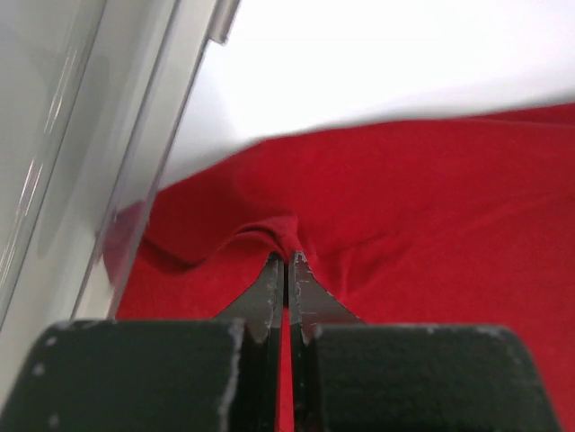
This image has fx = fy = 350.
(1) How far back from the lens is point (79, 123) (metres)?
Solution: 0.187 metres
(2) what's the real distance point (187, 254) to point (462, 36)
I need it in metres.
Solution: 0.244 metres
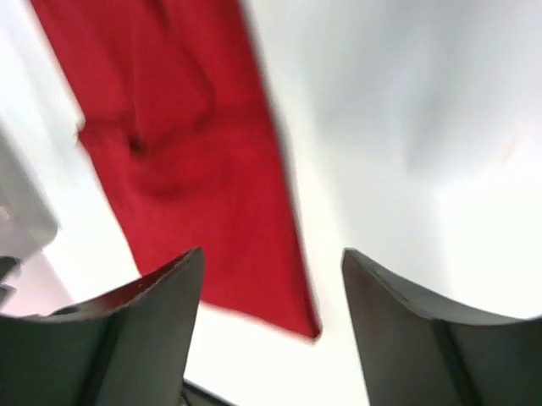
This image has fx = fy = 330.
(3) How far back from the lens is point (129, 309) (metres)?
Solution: 0.072 metres
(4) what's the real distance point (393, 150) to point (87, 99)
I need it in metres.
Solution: 0.281 metres
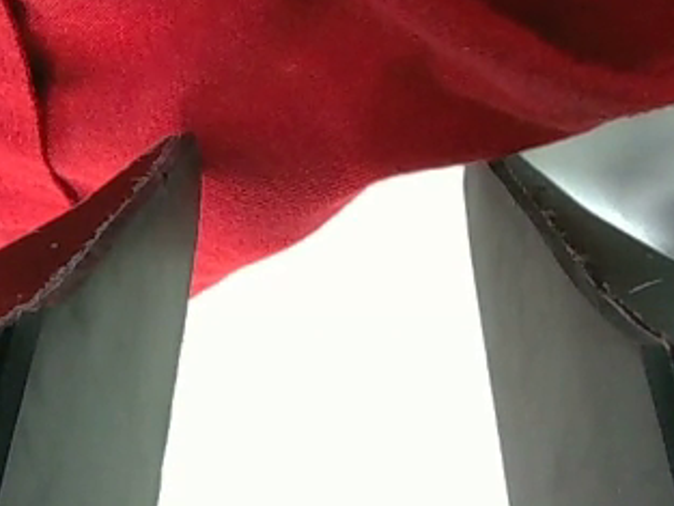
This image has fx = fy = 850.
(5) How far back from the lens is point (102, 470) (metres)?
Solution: 0.104 metres
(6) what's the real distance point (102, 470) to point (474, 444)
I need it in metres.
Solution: 0.116 metres
